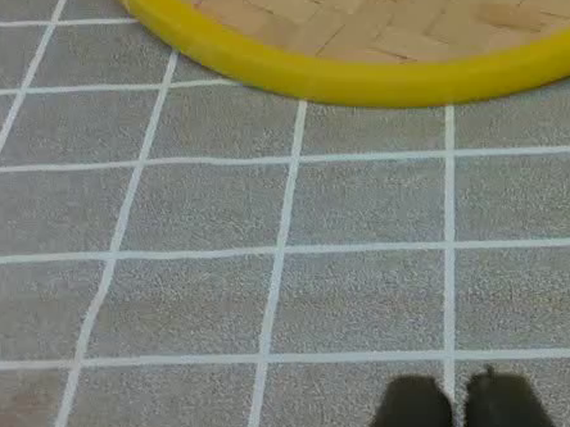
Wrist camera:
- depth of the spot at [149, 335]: 31.3 cm
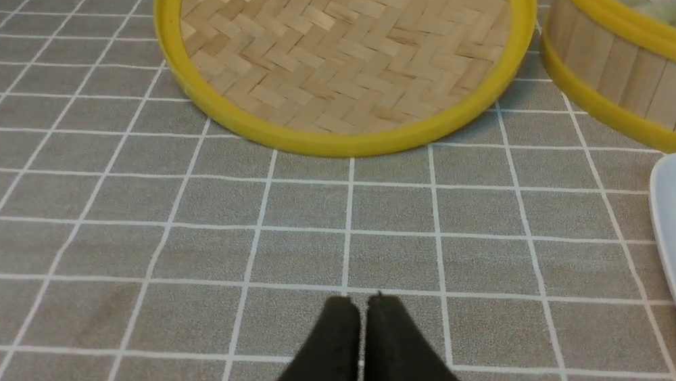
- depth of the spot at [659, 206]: 30.3 cm
